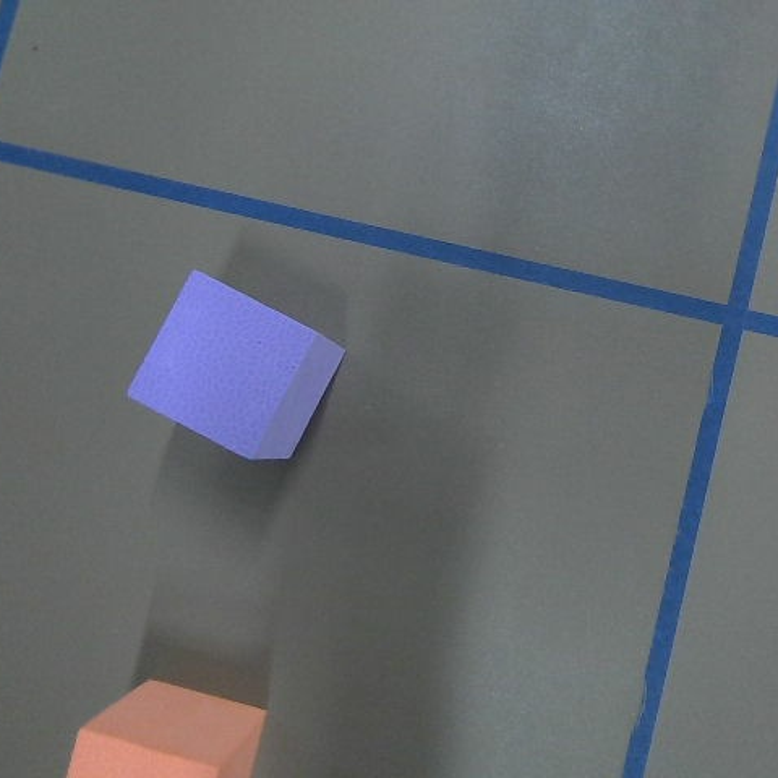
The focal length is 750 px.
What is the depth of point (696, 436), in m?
0.369
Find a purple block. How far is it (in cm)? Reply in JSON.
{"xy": [232, 368], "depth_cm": 31.6}
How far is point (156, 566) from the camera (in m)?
0.371
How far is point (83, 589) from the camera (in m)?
0.371
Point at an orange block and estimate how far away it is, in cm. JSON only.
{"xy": [167, 730], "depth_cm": 32.4}
